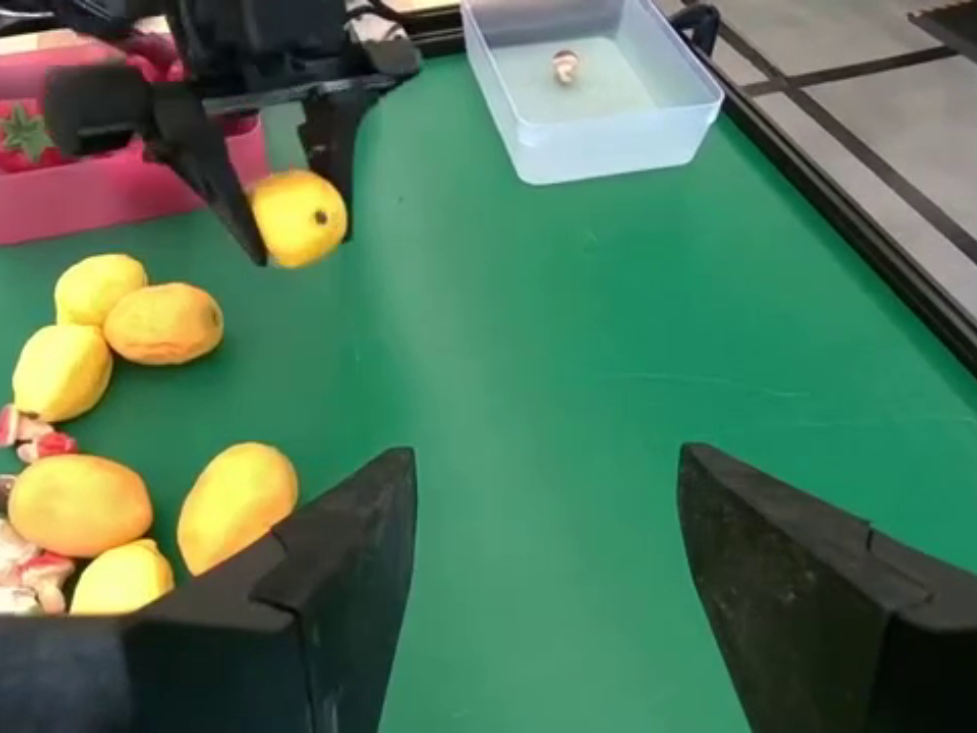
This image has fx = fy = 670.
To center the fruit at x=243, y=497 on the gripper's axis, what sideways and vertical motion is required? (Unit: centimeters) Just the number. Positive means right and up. -14.4, -14.5
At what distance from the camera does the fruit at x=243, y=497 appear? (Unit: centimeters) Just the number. 37.3
